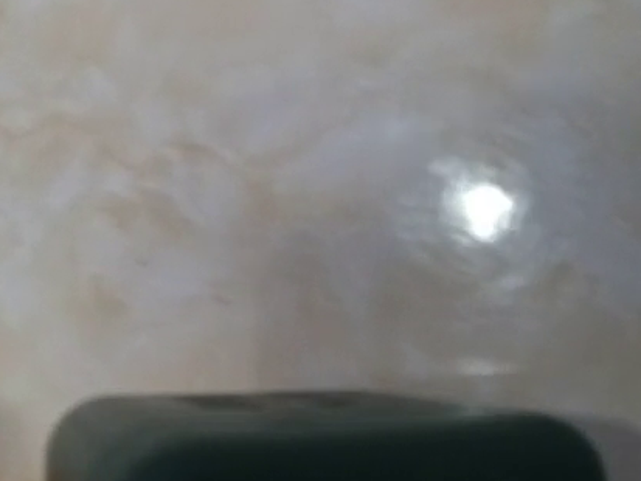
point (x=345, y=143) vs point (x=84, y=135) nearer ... point (x=345, y=143)
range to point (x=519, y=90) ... 0.134 m
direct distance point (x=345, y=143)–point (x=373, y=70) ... 0.015 m
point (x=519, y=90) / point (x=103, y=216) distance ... 0.089 m
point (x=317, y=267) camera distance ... 0.146 m
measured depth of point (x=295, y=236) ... 0.148 m
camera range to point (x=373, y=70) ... 0.145 m
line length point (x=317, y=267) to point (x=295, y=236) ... 0.007 m
